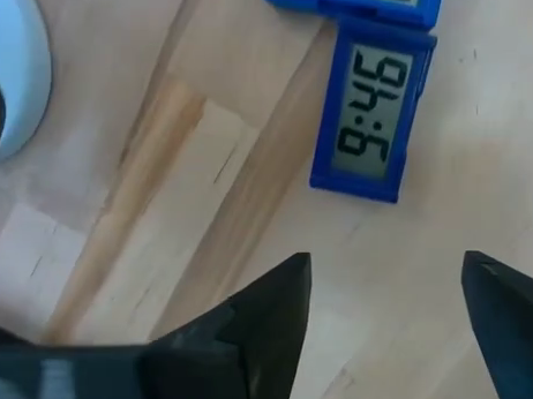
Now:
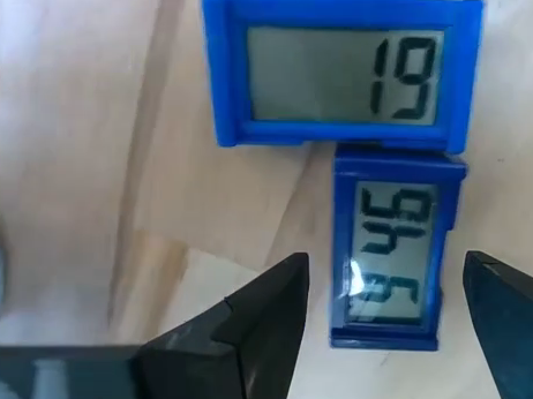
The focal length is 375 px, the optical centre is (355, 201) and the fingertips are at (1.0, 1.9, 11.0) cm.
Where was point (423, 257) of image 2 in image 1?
[395, 120]
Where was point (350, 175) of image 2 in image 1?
[349, 38]
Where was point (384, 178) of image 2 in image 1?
[375, 44]
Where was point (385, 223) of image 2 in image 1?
[370, 84]
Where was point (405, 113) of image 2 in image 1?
out of view
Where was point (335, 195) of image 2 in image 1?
[335, 49]
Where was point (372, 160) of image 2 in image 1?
[368, 25]
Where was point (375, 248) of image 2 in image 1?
[359, 105]
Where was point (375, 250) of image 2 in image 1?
[359, 107]
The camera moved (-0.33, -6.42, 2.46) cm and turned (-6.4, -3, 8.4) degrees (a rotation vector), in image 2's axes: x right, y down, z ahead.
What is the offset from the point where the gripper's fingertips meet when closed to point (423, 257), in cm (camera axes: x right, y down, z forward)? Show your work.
Same point in image 1: (395, 120)
Lens distortion: small
With the camera's turn undone = (395, 120) rotated by (6.4, 3, -8.4) degrees = (401, 68)
Shift in y = 68 - 257 = -189 px
Pixels from centre = 68 - 201 = -133 px
Depth = (focal length * move down - pixels from centre * move ahead) / shift = (375 * (-6.42) - (-133) * 2.46) / (-189) = (-2407.5 - (-327.18)) / (-189) = -2080.32 / (-189) = 11.0 cm
Right of the camera = (x - centre x) * depth / focal length = (423 - 355) * 11.0 / 375 = 2.0 cm
Down from the camera = (y - centre y) * depth / focal length = (257 - 201) * 11.0 / 375 = 1.6 cm
From the fingertips = (right, down, depth) - fingertips = (2.0, 1.6, 11.0) - (1.0, 1.9, 11.0) = (1.0, -0.3, 0.0) cm
Would the fingertips close on that exact spot? yes
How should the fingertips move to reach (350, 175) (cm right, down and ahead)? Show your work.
Same point in image 1: (349, 38)
Lens distortion: small
With the camera's turn undone = (349, 38) rotated by (6.4, 3, -8.4) degrees = (341, -13)
Shift in y = -13 - 175 = -188 px
Pixels from centre = -13 - 201 = -214 px
Depth = (focal length * move down - pixels from centre * move ahead) / shift = (375 * (-6.42) - (-214) * 2.46) / (-188) = (-2407.5 - (-526.44)) / (-188) = -1881.06 / (-188) = 10.0 cm
Right of the camera = (x - centre x) * depth / focal length = (350 - 355) * 10.0 / 375 = -0.1 cm
Down from the camera = (y - centre y) * depth / focal length = (175 - 201) * 10.0 / 375 = -0.7 cm
From the fingertips = (right, down, depth) - fingertips = (-0.1, -0.7, 10.0) - (1.0, 1.9, 11.0) = (-1.1, -2.6, -1.0) cm
Would the fingertips close on that exact spot? no
